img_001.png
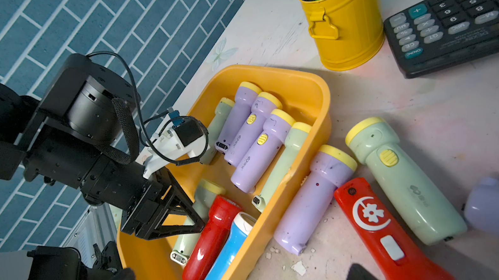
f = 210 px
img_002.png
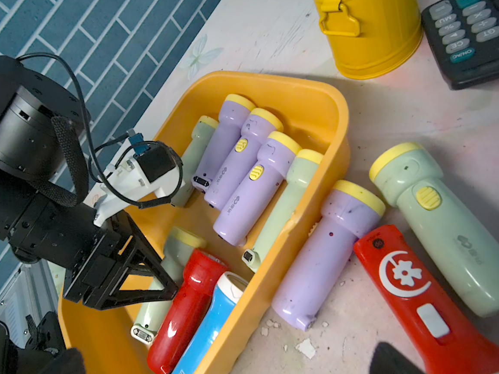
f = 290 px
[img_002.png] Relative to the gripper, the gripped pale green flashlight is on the right.
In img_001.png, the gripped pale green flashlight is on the right.
